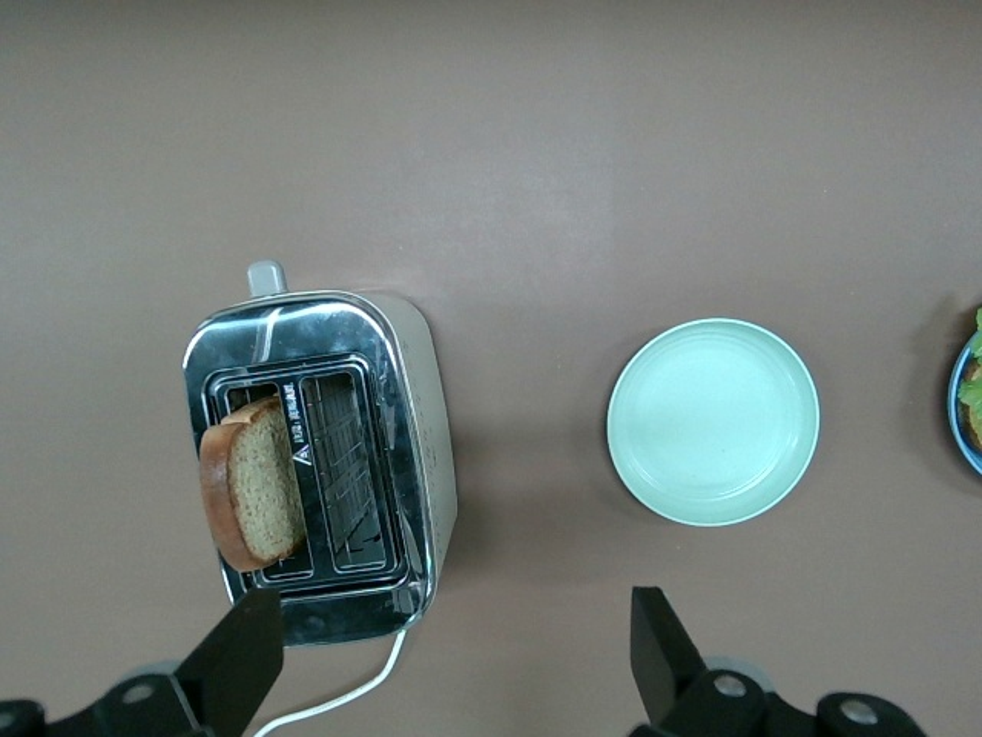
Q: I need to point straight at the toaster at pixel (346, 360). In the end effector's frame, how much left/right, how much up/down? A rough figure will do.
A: To center the toaster at pixel (346, 360) on the tool axis, the gripper moves 9 cm left and 5 cm up.
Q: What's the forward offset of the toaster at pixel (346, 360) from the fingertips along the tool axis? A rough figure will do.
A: Still 24 cm.
